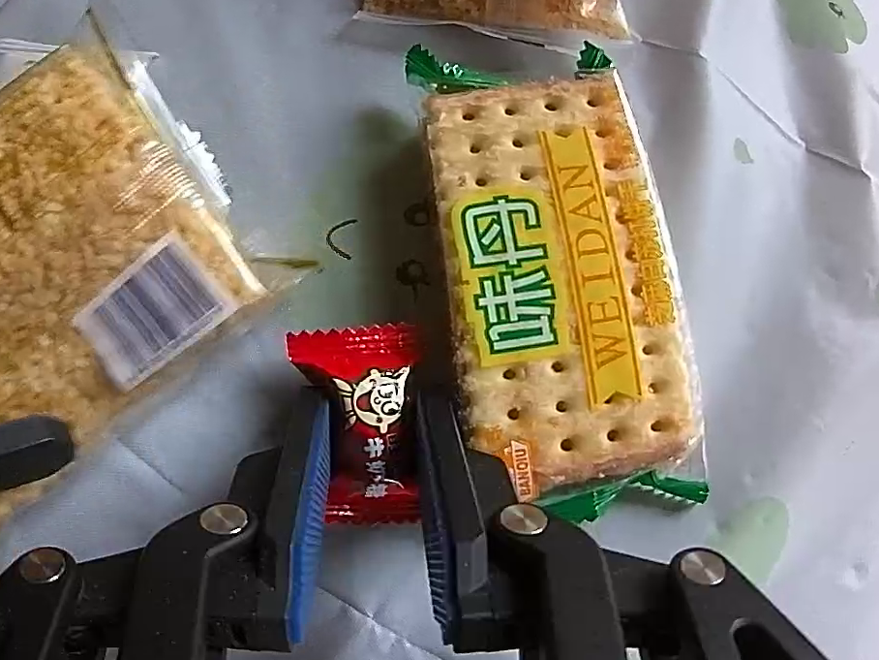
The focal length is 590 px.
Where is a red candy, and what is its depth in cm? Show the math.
Position in the image: (360, 367)
Edge pixels: (351, 328), (365, 523)
Apparent span = √((365 − 351)² + (523 − 328)²) = 196 px
Physical span ≈ 3.9 cm
Distance = focal length × physical span ÷ apparent span = 590 × 3.9 ÷ 196 = 11.7 cm
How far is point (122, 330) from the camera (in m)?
0.10
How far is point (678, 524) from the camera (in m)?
0.11
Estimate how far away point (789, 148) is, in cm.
13.8
